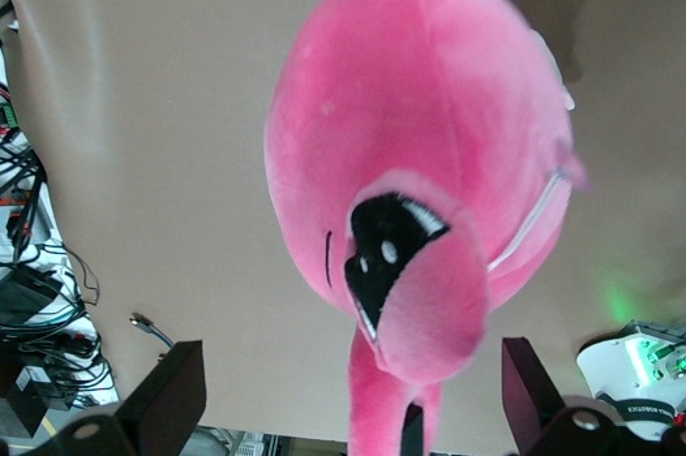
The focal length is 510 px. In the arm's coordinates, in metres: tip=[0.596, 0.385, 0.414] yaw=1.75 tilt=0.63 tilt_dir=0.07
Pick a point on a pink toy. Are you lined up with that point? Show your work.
Pink toy: at (419, 160)
Where the gripper would land, going straight down: (360, 282)
Offset right in the image ≈ 0.020 m
Offset up in the image ≈ 0.020 m
Image right, in the arm's axes = (cos(yaw), sin(yaw)) = (cos(1.75), sin(1.75)) = (-0.178, 0.984)
Image up, in the arm's axes = (-sin(yaw), cos(yaw)) = (-0.984, -0.178)
Move = offset right × image right + offset up × image up = 0.020 × (-0.178, 0.984) + 0.020 × (-0.984, -0.178) = (-0.023, 0.016) m
New position = tip + move = (0.596, 0.385) + (-0.023, 0.016) = (0.573, 0.401) m
Distance to move = √((-0.023)² + 0.016²) = 0.028 m
Lined up (within 0.02 m)? 0.028 ≥ 0.02, so no
